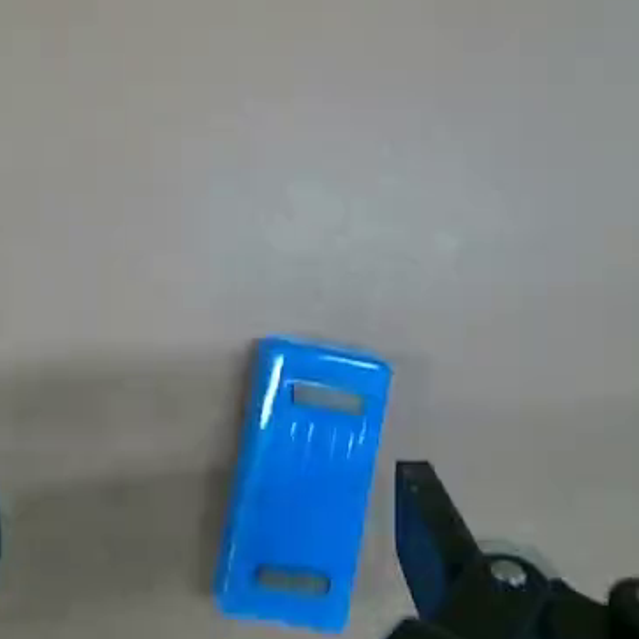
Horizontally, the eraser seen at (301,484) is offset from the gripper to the right.
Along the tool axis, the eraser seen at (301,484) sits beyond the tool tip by 11 cm.
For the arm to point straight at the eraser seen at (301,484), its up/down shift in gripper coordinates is 6 cm down.
